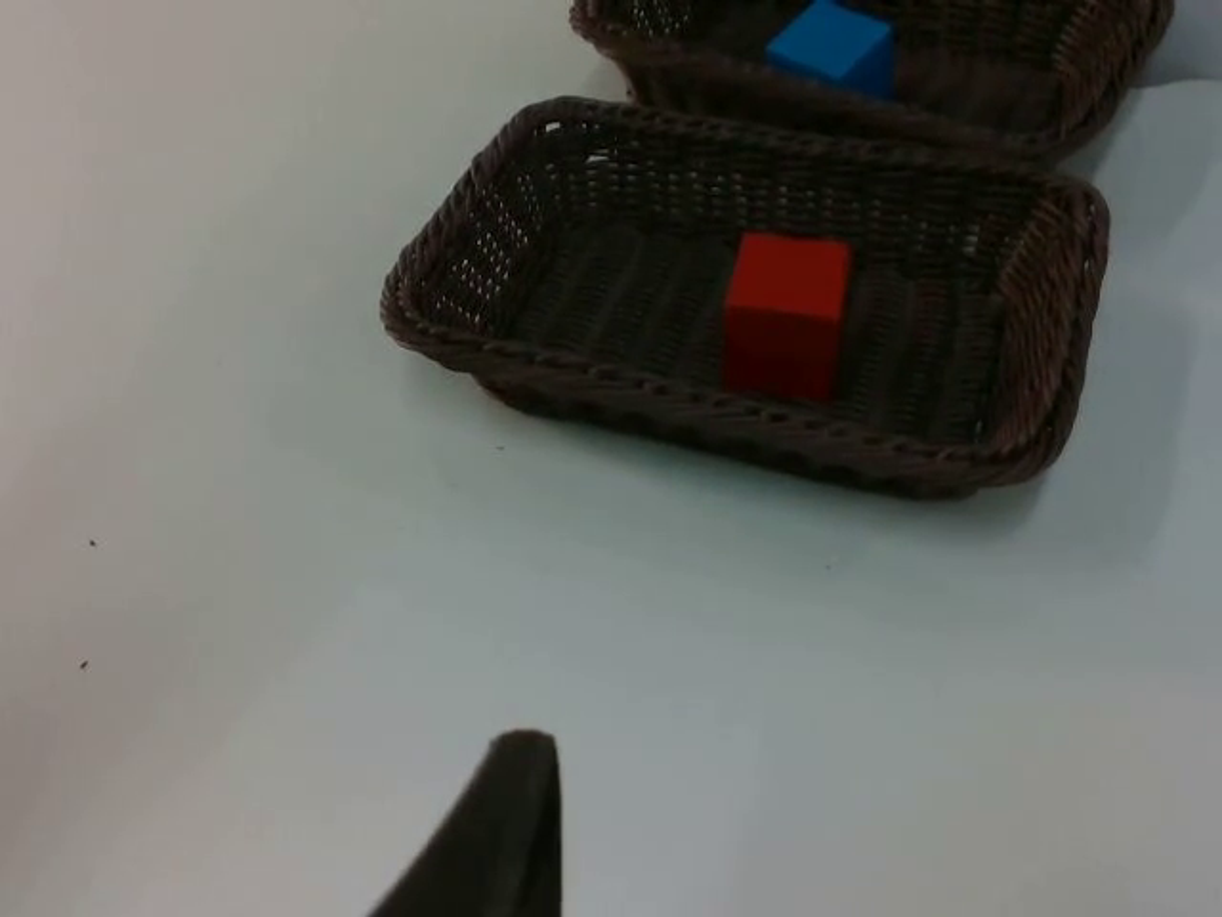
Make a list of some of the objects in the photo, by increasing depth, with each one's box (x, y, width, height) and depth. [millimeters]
- red cube: [724, 233, 128, 168]; 491 mm
- brown wicker basket: [382, 99, 727, 398]; 589 mm
- blue cube: [768, 0, 127, 99]; 610 mm
- brown wicker basket: [571, 0, 603, 160]; 665 mm

